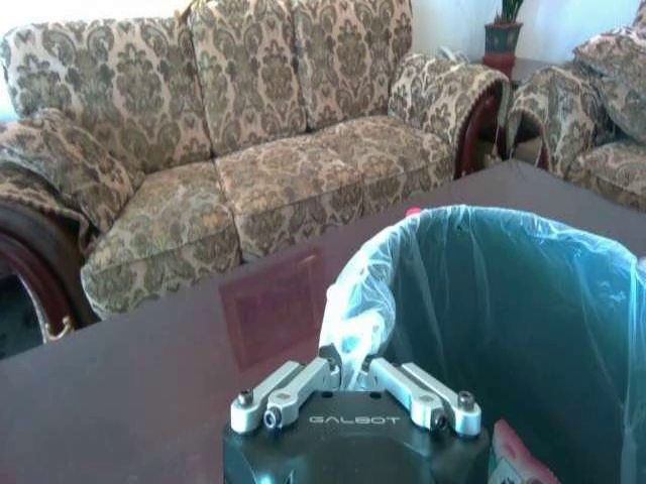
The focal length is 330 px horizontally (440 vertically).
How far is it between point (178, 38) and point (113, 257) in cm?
88.0

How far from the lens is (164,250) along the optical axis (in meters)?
1.18

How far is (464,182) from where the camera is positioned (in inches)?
48.25

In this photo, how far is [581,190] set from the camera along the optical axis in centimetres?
111.5

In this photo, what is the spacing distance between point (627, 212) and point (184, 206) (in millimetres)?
1508

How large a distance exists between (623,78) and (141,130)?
2161 millimetres

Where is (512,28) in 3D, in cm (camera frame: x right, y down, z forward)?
(135.8, -118.6, 238.0)

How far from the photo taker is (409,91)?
1.90 metres

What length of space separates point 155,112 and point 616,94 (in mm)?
2090

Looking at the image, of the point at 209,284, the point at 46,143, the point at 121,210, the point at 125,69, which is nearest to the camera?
the point at 209,284

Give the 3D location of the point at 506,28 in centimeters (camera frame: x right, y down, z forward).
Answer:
(131.7, -119.0, 238.8)

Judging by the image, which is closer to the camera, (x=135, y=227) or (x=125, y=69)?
(x=135, y=227)

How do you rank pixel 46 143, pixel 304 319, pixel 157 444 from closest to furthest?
pixel 157 444 < pixel 304 319 < pixel 46 143

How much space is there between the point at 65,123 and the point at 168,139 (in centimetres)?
40.9

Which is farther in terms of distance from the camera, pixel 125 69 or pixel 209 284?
pixel 125 69

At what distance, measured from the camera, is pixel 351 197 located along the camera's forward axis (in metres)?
1.42

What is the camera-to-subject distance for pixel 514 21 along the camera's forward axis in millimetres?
2429

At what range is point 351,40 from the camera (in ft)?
6.08

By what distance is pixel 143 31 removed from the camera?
4.902 feet

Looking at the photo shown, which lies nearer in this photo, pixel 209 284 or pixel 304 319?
pixel 304 319

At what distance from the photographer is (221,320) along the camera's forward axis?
790 mm

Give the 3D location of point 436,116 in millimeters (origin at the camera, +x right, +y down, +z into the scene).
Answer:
(569, -500, 1696)

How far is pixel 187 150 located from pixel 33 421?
1189 millimetres
